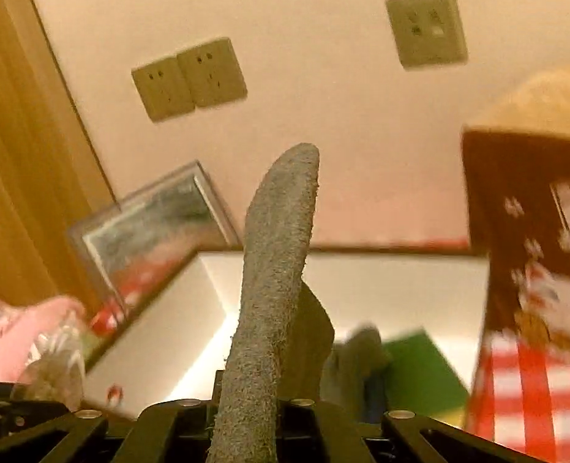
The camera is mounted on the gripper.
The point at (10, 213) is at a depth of 56.4 centimeters.
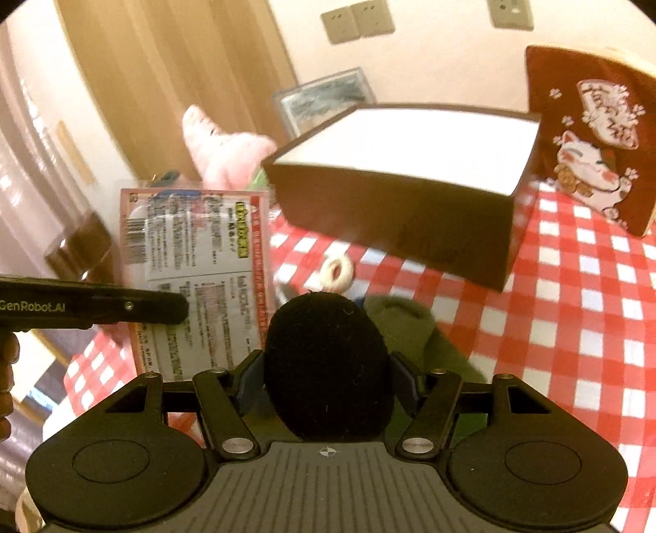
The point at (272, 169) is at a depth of 39.5 centimeters.
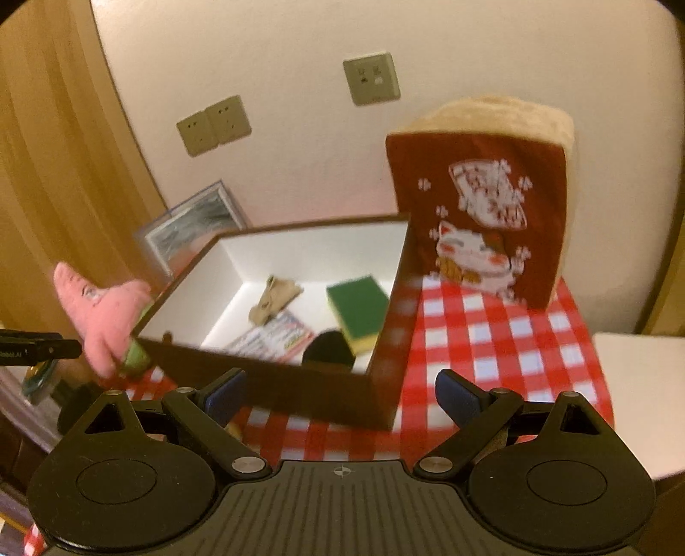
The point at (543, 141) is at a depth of 23.6 centimeters.
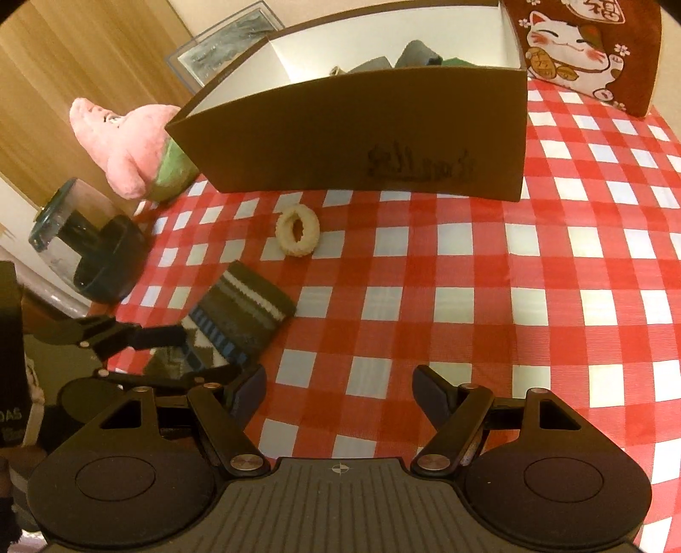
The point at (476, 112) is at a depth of 16.3 centimeters.
